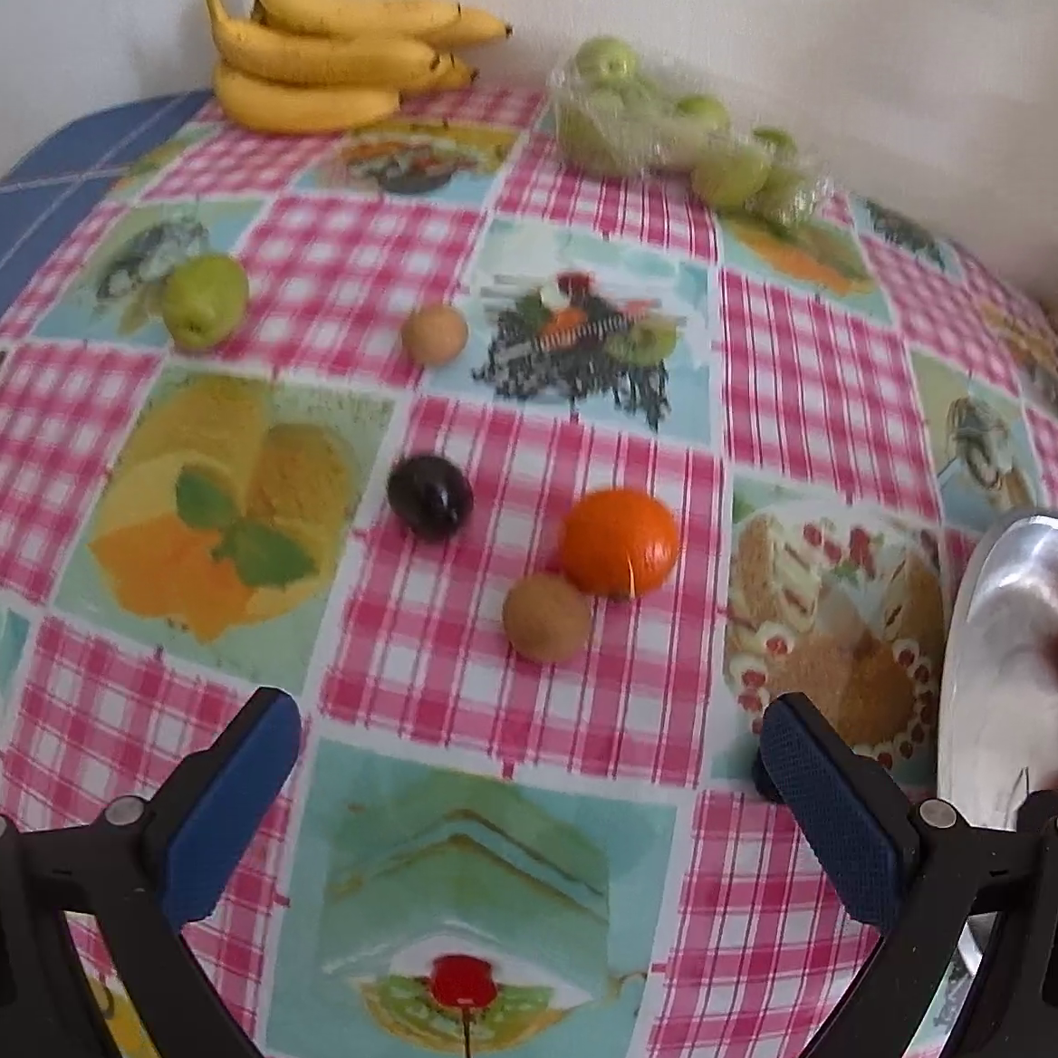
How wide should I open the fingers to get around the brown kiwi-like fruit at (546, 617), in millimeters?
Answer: 26 millimeters
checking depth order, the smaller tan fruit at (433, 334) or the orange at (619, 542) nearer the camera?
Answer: the orange
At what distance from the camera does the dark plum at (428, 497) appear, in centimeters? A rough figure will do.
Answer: 16 centimeters
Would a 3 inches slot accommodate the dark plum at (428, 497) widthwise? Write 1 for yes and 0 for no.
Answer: 1
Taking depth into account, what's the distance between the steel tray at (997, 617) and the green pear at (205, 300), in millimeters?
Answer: 373 millimeters
